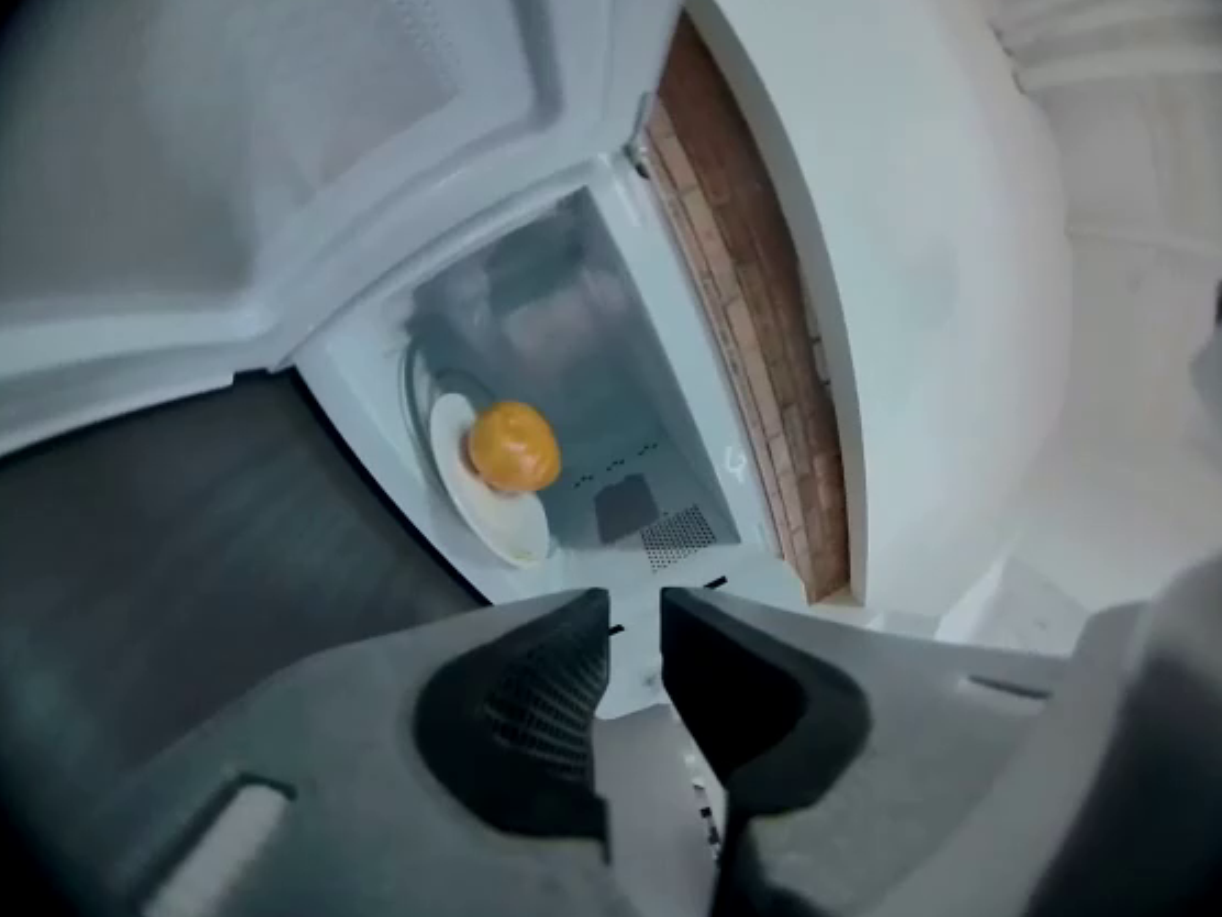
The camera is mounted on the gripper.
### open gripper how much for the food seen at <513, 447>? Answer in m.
0.065

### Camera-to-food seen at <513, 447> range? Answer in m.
0.225

